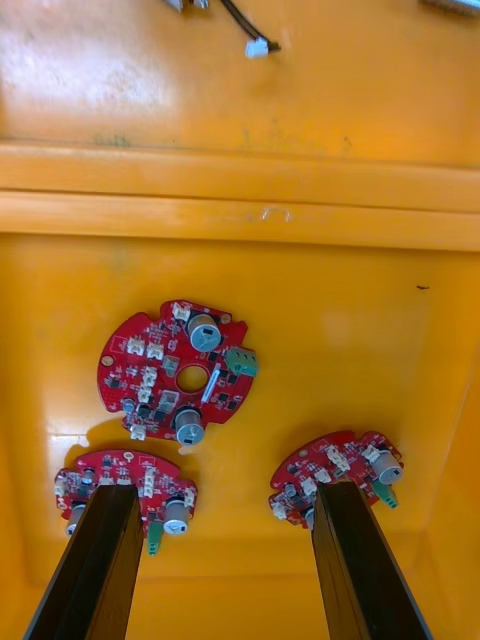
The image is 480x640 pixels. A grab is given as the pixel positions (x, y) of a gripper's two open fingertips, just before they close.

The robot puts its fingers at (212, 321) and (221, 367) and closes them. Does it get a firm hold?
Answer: No

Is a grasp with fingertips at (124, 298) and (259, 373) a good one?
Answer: Yes

